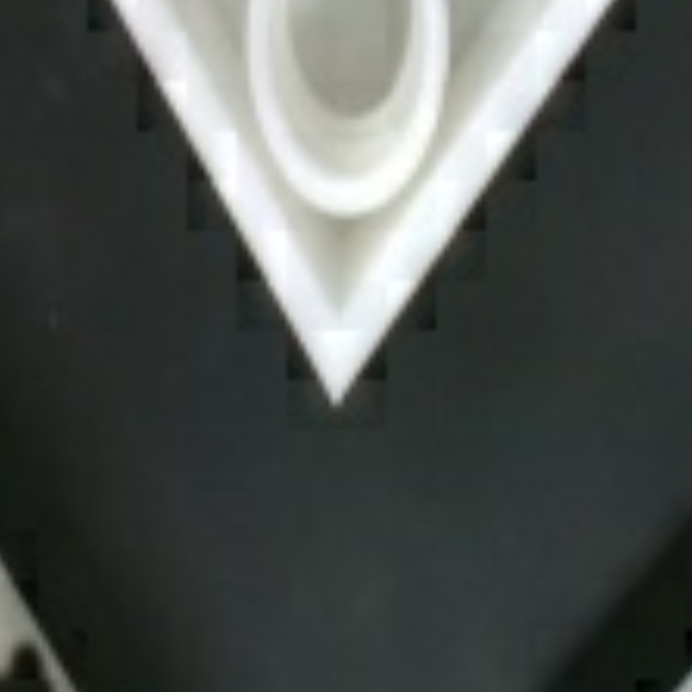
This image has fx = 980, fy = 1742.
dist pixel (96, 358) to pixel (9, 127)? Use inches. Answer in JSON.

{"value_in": 1.2}

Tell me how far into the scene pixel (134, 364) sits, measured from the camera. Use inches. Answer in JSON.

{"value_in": 7.8}

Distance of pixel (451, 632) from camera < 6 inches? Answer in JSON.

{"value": false}

